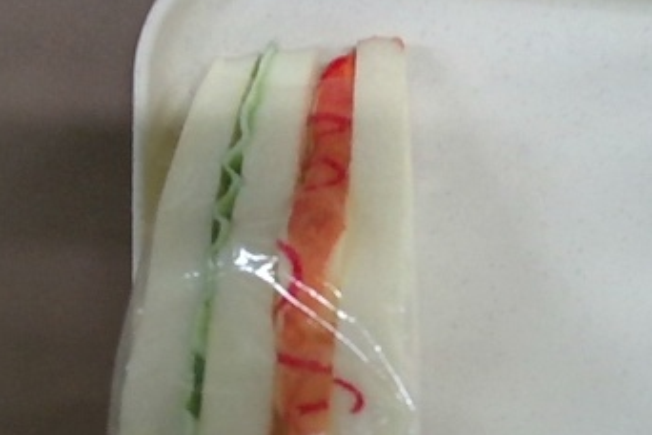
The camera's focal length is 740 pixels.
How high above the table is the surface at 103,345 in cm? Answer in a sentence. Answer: It's 0 cm up.
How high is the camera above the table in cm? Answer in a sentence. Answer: The camera is at 19 cm.
